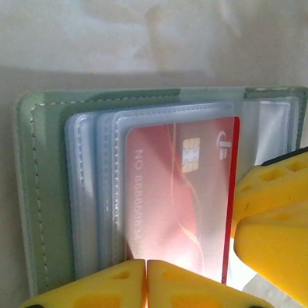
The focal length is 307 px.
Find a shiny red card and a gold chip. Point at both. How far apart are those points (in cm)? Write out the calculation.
Shiny red card: at (179, 207), depth: about 9.9 cm
Gold chip: at (192, 155), depth: about 9.9 cm
Gap across the image: about 1.8 cm
Depth gap = 9.9 - 9.9 = 0.0 cm
Straight-line distance = sqrt(gap across the image^2 + depth gap^2) = sqrt(1.8^2 + 0.0^2) = 1.8 cm
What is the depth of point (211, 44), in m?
0.121
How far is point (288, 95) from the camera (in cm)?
15.7
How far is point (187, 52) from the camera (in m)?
0.112
